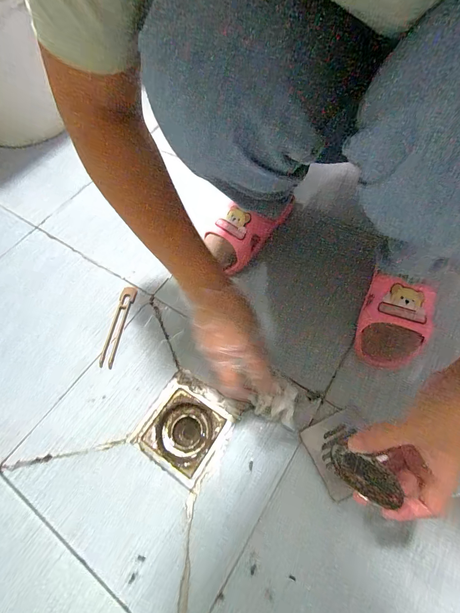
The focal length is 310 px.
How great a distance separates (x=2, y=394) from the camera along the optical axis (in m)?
0.450

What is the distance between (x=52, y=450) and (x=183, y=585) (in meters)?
0.225

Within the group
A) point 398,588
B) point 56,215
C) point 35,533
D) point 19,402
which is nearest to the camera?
point 398,588

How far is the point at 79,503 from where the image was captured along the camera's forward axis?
374 mm

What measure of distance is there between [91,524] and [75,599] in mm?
66

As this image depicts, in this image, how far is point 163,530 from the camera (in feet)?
1.171

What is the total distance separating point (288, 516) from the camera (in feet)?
1.167

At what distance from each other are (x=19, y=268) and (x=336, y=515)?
630 millimetres

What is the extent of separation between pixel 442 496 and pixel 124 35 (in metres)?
0.440

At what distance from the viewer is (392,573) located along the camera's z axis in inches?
12.85

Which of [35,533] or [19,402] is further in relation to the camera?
[19,402]

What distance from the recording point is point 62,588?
337 millimetres

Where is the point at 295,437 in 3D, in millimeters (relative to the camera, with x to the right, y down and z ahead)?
(82, 165, 395)

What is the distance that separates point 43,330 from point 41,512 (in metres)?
0.255

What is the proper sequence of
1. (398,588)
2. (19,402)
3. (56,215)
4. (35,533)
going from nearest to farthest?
(398,588) → (35,533) → (19,402) → (56,215)

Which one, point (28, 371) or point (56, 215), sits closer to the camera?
point (28, 371)

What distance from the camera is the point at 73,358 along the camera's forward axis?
1.540 ft

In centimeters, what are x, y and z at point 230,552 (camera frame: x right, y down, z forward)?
(0.0, 27.0, 34.3)

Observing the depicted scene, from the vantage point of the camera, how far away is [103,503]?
1.227ft

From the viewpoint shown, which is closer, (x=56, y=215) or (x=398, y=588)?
(x=398, y=588)

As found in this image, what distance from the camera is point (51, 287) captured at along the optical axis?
0.547 meters

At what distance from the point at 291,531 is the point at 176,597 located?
0.136m

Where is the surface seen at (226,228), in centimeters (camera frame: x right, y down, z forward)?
(-0.6, -12.9, 51.7)
